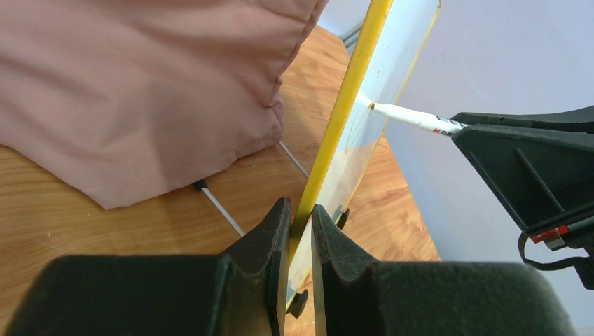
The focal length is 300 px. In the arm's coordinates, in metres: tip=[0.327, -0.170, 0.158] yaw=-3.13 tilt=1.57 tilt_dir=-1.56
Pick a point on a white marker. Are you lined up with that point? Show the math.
White marker: pixel (426, 120)
Where the gripper would land if lowered straight down: (300, 208)
Gap right in the picture ≈ 0.042 m
Gap up in the picture ≈ 0.054 m
Picture right, in the arm's axes = (cos(yaw), sin(yaw)) = (cos(-3.13), sin(-3.13)) = (-1.000, -0.012)
Picture up, in the arm's axes = (-sin(yaw), cos(yaw)) = (0.012, -1.000)
Move = gap right × picture right + gap up × picture up = 0.042 × (-1.000, -0.012) + 0.054 × (0.012, -1.000) = (-0.041, -0.055) m
New position = tip + move = (0.327, -0.170) + (-0.041, -0.055) = (0.286, -0.225) m
Distance to move = √((-0.041)² + (-0.055)²) = 0.069 m
Lined up (within 0.02 m)? 0.069 ≥ 0.02, so no
